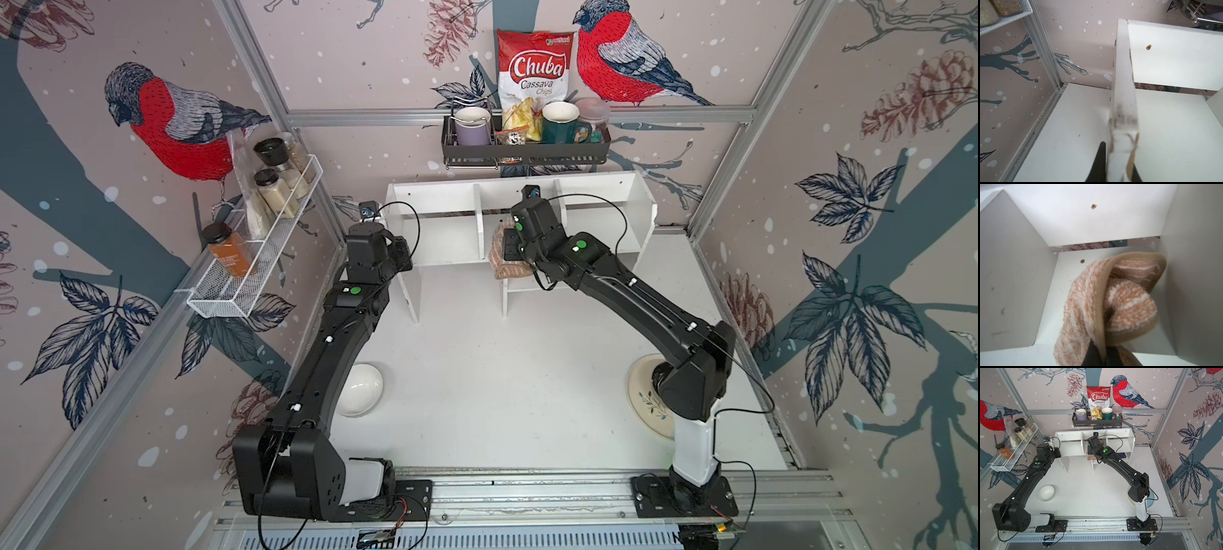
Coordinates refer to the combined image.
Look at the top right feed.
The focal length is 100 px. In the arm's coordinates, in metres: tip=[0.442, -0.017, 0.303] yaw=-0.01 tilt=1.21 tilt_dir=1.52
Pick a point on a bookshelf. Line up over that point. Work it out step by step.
Bookshelf: at (1191, 55)
Going straight down, the gripper lands at: (1114, 146)
Offset right in the picture ≈ 0.106 m
Offset up in the picture ≈ 0.105 m
Picture right, in the arm's axes = (cos(yaw), sin(yaw)) = (cos(-0.01), sin(-0.01)) = (1.000, -0.010)
Picture up, in the arm's axes = (-sin(yaw), cos(yaw)) = (0.010, 1.000)
Move = offset right * picture right + offset up * picture up = 0.106 * (1.000, -0.010) + 0.105 * (0.010, 1.000) = (0.107, 0.104) m
Target = tip + move = (0.442, -0.017) + (0.107, 0.104) = (0.549, 0.087) m
Length of the move = sqrt(0.107^2 + 0.104^2) = 0.149 m
Lined up to begin with (within 0.02 m)? 0.149 >= 0.02, so no
